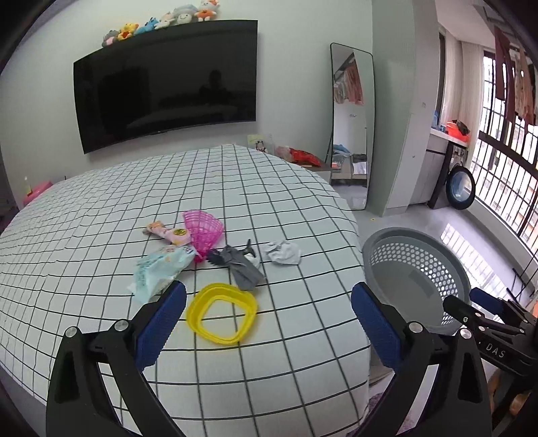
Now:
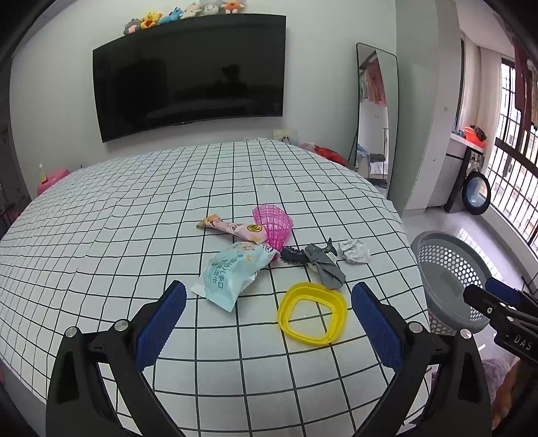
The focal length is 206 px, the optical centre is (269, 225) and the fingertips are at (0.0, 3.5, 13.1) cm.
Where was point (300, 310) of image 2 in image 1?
[214, 310]
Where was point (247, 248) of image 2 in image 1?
[169, 250]
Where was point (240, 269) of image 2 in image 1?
[158, 269]
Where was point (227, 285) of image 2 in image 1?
[145, 283]
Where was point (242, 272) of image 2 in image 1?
[160, 272]
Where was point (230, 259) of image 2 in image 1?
[153, 260]
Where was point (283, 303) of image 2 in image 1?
[195, 302]
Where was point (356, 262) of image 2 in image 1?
[284, 263]
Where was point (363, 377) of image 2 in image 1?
[270, 384]
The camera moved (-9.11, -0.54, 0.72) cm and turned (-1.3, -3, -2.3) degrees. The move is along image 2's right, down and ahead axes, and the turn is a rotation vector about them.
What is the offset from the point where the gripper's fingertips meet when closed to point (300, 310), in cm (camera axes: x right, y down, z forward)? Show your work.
Match in image 1: (214, 310)
Lens distortion: too large to triangulate
Depth by eye: about 21.8 cm
Right of the camera: about 3.5 cm
Down from the camera: about 9.7 cm
From the fingertips = (right, down, depth) - fingertips = (3.5, 9.7, 21.8) - (0.0, 3.5, 13.1) = (3.5, 6.2, 8.7) cm
Is that point where the fingertips would close? no
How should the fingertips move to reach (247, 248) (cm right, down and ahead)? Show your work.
Match in image 1: (169, 250)
Lens distortion: too large to triangulate
Depth by eye: about 24.5 cm
Right of the camera = (x - centre x) * depth / focal length = (247 - 269) * 24.5 / 206 = -2.6 cm
Down from the camera = (y - centre y) * depth / focal length = (248 - 225) * 24.5 / 206 = 2.7 cm
From the fingertips = (right, down, depth) - fingertips = (-2.6, 2.7, 24.5) - (0.0, 3.5, 13.1) = (-2.6, -0.8, 11.4) cm
Is that point where the fingertips would close? no
